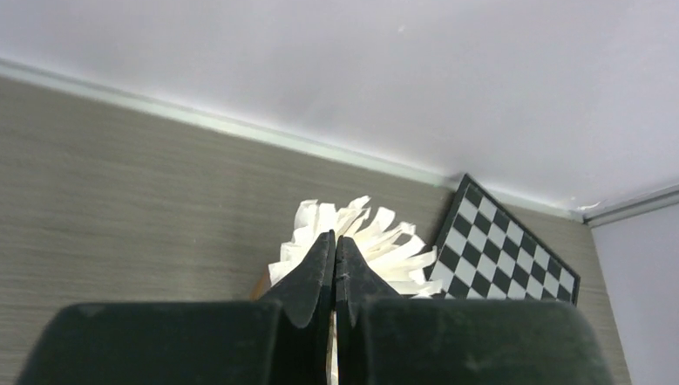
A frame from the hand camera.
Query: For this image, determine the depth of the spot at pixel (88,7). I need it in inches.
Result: Roughly 14.9 inches from the viewpoint.
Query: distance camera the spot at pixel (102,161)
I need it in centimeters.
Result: Approximately 43.4 centimeters.
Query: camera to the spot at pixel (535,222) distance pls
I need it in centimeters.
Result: Approximately 76.7 centimeters.
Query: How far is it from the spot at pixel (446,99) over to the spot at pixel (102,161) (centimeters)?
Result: Looks like 43.3 centimeters.
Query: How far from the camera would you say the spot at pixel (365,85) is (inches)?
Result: 18.9 inches from the camera.
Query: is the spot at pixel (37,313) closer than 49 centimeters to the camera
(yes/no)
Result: Yes
